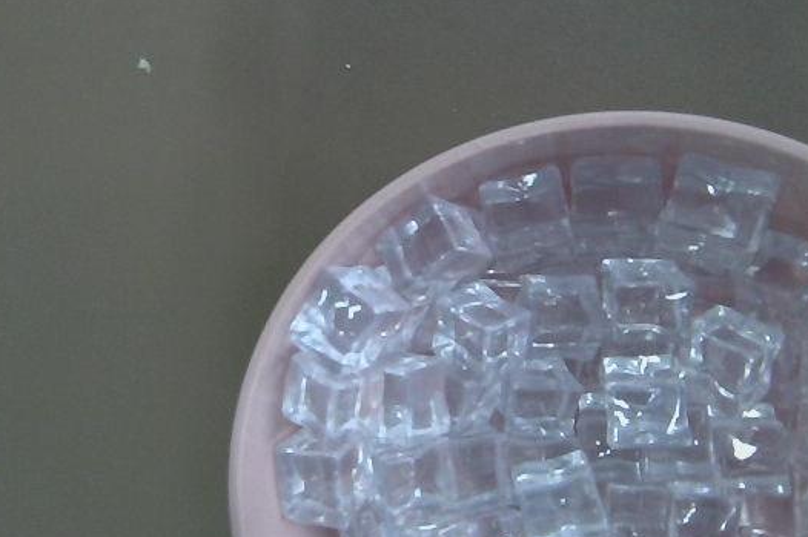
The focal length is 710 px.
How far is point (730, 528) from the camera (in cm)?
22.4
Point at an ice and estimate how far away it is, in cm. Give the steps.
Position in the image: (715, 214)
Edge pixels: (669, 197), (764, 231)
Size in the image = √((764 − 669)² + (231 − 197)²) = 101 px
Actual size ≈ 2.7 cm
Distance = focal length × actual size ÷ size in the image = 710 × 2.7 ÷ 101 = 19.0 cm
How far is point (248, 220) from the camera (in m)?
0.290
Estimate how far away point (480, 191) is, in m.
0.200
